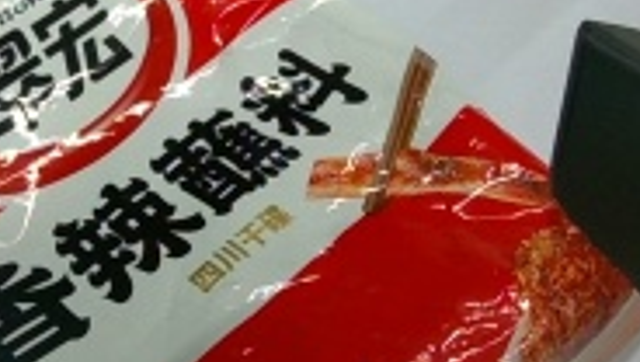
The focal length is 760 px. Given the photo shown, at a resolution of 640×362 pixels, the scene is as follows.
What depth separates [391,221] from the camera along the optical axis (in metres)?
0.16

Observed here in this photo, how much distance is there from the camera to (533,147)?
0.639 feet

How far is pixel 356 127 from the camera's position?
18.0 cm

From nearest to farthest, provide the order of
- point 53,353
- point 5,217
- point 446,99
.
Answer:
point 53,353 → point 5,217 → point 446,99

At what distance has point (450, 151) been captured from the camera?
175 millimetres

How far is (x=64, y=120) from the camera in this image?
0.567 ft

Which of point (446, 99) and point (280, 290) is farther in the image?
point (446, 99)

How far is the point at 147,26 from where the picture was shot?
0.19 metres

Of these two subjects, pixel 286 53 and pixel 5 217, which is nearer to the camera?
pixel 5 217

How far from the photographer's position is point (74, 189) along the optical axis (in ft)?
0.54

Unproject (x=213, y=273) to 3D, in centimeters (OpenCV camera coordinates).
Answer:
(-2.1, 1.8, 15.1)

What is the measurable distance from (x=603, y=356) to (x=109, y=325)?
3.78 inches

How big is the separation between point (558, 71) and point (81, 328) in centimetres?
14.0

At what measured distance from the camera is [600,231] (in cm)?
10.2

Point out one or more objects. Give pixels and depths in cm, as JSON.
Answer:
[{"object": "red seasoning packet", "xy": [217, 259], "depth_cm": 15.3}]

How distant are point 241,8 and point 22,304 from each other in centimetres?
9.7

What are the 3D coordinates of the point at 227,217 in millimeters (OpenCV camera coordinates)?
(-20, 8, 160)

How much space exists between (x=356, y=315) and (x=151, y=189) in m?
0.05
